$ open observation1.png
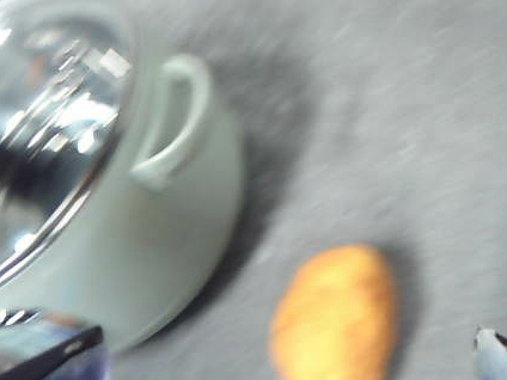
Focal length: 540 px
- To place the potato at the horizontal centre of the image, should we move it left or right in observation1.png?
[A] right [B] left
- B
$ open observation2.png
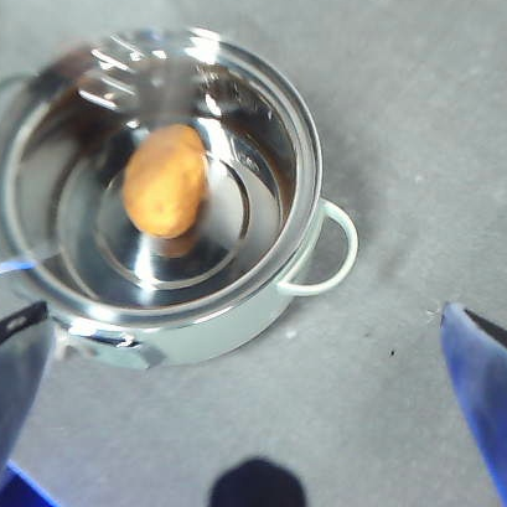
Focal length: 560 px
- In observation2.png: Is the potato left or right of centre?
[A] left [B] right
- A
